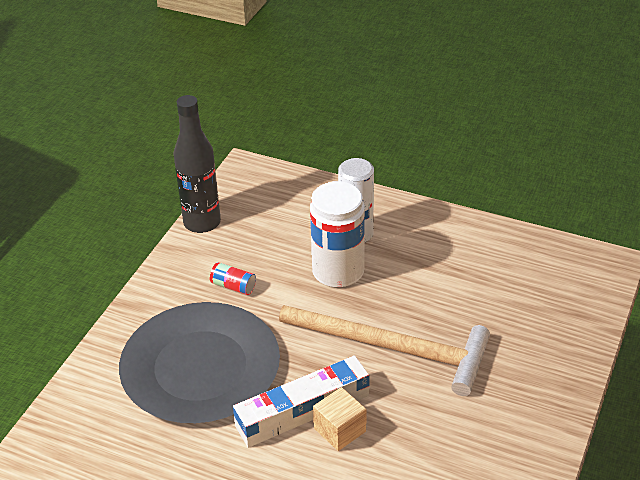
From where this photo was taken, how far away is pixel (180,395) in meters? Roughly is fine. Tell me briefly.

1.5 m.

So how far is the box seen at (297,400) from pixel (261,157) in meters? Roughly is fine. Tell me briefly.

Best guess: 0.6 m.

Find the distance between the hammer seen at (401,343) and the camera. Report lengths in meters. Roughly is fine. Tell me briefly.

Maybe 1.6 m.

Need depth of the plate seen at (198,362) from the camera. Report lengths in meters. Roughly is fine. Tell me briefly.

It's about 1.6 m away.

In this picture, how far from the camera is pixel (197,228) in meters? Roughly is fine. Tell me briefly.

Maybe 1.8 m.

